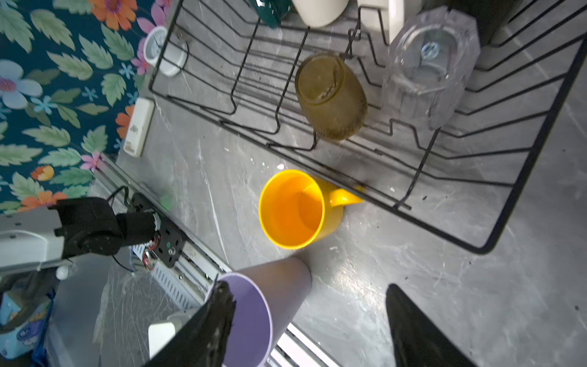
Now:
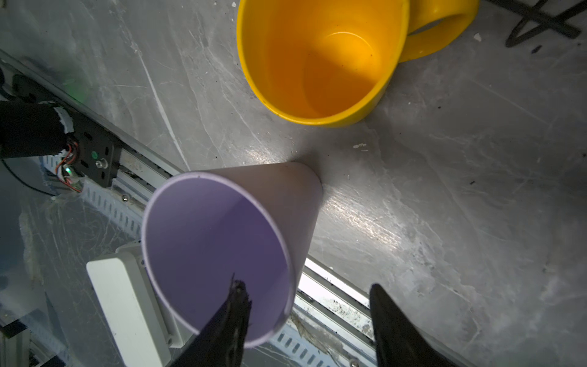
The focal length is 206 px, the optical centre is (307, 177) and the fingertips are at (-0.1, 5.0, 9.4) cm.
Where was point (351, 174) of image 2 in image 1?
[329, 267]
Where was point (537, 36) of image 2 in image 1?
[424, 190]
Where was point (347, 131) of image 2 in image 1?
[325, 238]
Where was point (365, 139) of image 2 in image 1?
[336, 244]
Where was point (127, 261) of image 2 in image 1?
[176, 326]
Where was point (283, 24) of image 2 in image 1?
[281, 193]
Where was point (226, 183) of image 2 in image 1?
[246, 278]
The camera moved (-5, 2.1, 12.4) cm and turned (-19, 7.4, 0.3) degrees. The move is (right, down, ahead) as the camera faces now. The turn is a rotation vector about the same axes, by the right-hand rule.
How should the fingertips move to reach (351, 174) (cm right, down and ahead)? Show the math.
Match in image 1: (329, 267)
Lens distortion: small
Corrected for the turn = (329, 267) rotated by (19, -7.4, -0.3) degrees = (302, 193)
Disparity in x = 302 - 351 = -49 px
Pixels from centre = 302 - 307 = -5 px
Depth = (focal length * move right - pixels from centre * move ahead) / disparity = (206 * (-5) - (-5) * 12.4) / (-49) = (-1030 - (-62)) / (-49) = -968 / (-49) = 19.8 cm
Right of the camera = (x - centre x) * depth / focal length = (351 - 307) * 19.8 / 206 = 4.2 cm
Down from the camera = (y - centre y) * depth / focal length = (174 - 177) * 19.8 / 206 = -0.3 cm
From the fingertips = (right, down, depth) - fingertips = (4.2, -0.3, 19.8) - (-0.1, 5.0, 9.4) = (4.3, -5.3, 10.4) cm
Would the fingertips close on that exact spot? no
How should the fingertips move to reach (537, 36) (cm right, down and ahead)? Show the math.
Match in image 1: (424, 190)
Lens distortion: small
Corrected for the turn = (424, 190) rotated by (19, -7.4, -0.3) degrees = (394, 121)
Disparity in x = 394 - 537 = -143 px
Pixels from centre = 394 - 307 = 87 px
Depth = (focal length * move right - pixels from centre * move ahead) / disparity = (206 * (-5) - 87 * 12.4) / (-143) = (-1030 - 1078.8) / (-143) = -2108.8 / (-143) = 14.7 cm
Right of the camera: about 16.5 cm
Down from the camera: about -9.5 cm
From the fingertips = (right, down, depth) - fingertips = (16.5, -9.5, 14.7) - (-0.1, 5.0, 9.4) = (16.6, -14.5, 5.3) cm
Would the fingertips close on that exact spot? no
